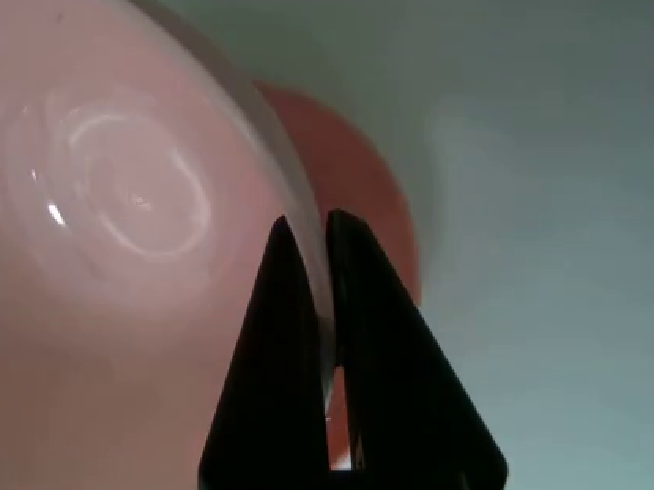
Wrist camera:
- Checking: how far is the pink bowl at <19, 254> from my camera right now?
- Somewhere near 16.4 centimeters.
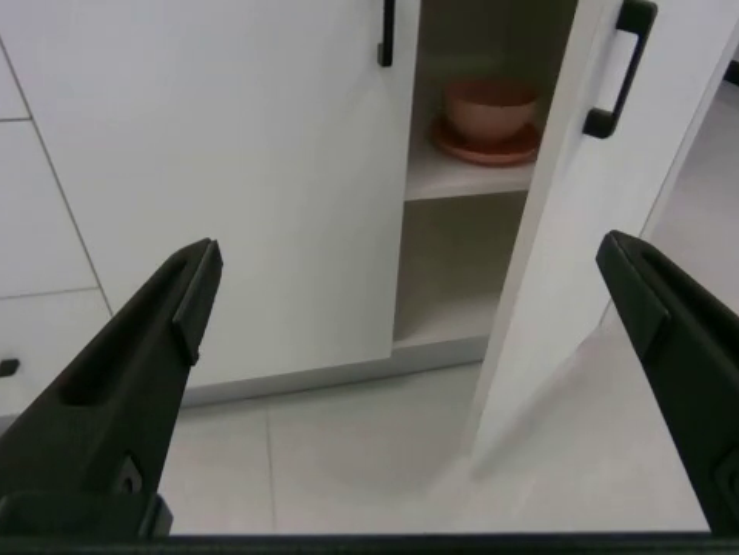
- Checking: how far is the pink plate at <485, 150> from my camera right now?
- Somewhere near 71.8 centimeters.
